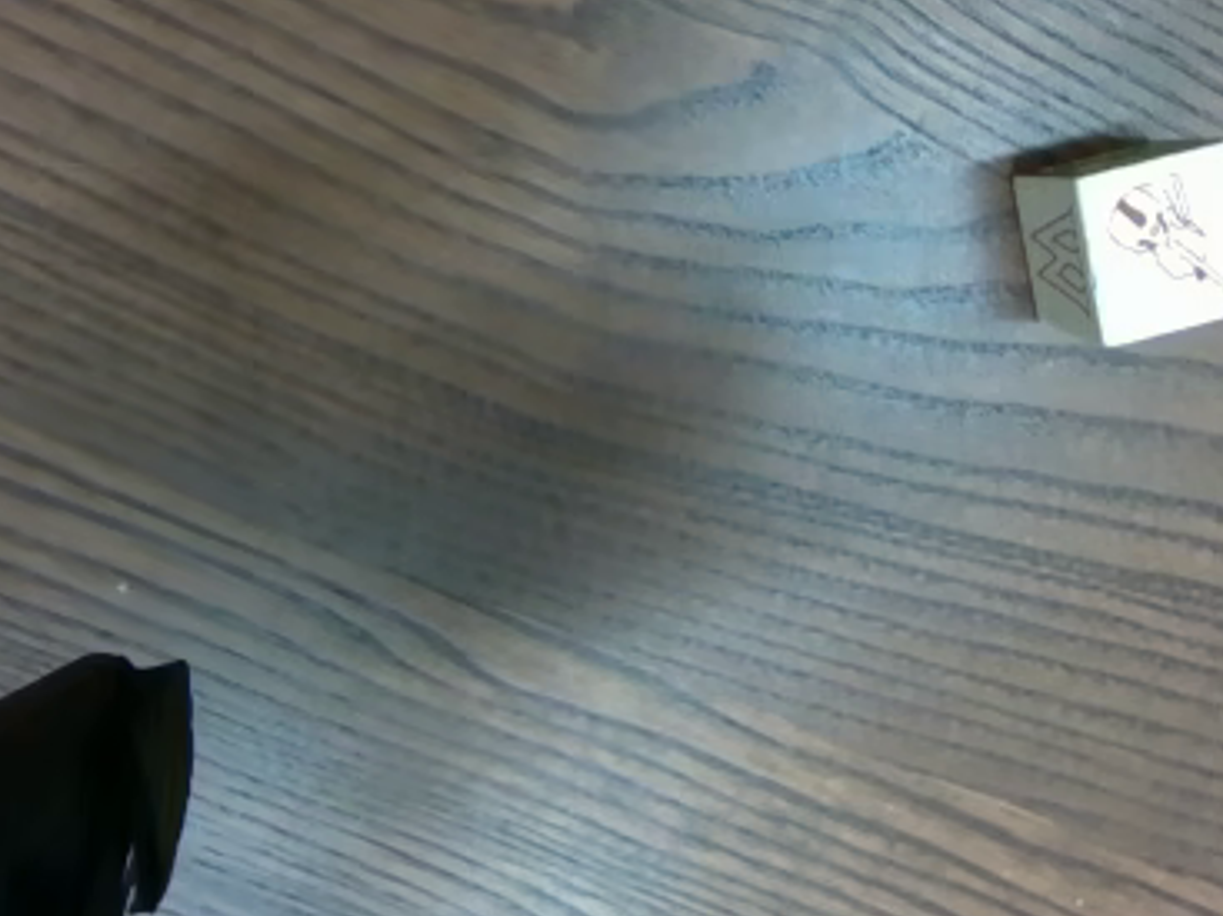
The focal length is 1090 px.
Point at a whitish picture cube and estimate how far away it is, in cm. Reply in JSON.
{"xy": [1134, 218], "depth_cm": 18.8}
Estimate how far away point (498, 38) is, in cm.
20.2
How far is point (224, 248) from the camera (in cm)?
20.3
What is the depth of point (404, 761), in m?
0.222
